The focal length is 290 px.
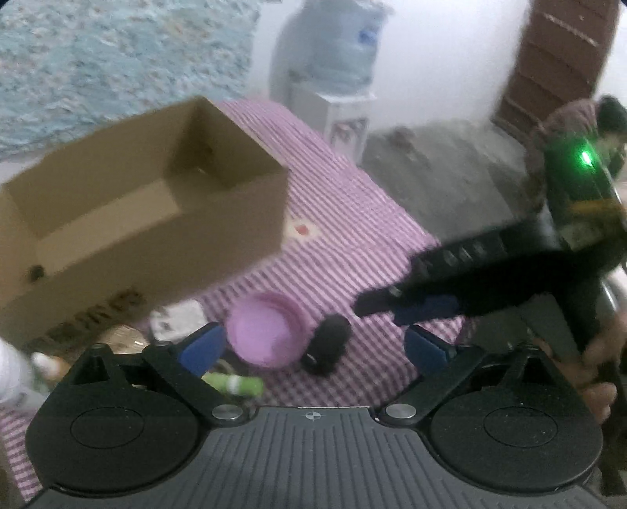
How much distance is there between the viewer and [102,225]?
299 mm

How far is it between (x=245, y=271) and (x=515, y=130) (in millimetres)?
2917

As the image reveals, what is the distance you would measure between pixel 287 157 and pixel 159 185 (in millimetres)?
192

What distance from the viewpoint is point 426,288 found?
14.9 centimetres

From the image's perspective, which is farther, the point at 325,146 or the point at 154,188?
the point at 325,146

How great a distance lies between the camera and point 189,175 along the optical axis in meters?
0.37

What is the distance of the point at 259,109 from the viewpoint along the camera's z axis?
1.709 ft

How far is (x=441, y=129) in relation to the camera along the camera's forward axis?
183.0cm

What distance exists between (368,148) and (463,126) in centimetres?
119.5

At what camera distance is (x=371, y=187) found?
41.1cm

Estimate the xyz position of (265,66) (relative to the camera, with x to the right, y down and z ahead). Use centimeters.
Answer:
(-18.2, -70.1, 90.1)

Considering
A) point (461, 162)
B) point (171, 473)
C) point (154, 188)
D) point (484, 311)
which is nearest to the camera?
point (171, 473)

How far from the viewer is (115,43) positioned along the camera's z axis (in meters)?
0.52

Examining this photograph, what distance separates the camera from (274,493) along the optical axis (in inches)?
1.50

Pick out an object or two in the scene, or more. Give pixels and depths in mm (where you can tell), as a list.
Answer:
- green tube [235, 384]: 207 mm
- water dispenser [337, 78]
- black cylinder [327, 345]: 240 mm
- open cardboard box [149, 219]
- pink bowl [267, 333]: 253 mm
- purple checked cloth [353, 219]: 364 mm

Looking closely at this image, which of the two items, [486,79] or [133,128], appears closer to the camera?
[133,128]

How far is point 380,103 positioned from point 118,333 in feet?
5.07

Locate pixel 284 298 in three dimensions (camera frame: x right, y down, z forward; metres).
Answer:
(-0.028, 0.036, 0.267)
